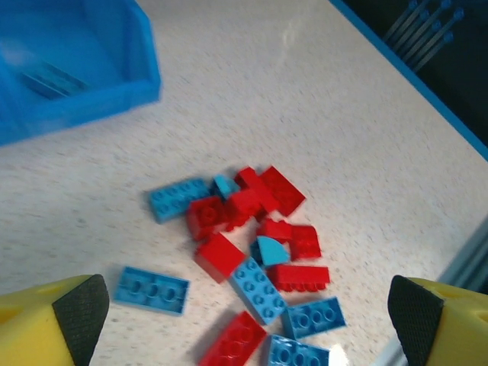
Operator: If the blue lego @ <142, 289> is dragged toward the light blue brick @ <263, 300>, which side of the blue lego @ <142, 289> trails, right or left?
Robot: left
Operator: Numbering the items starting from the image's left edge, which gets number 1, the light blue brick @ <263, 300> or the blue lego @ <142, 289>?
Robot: the blue lego
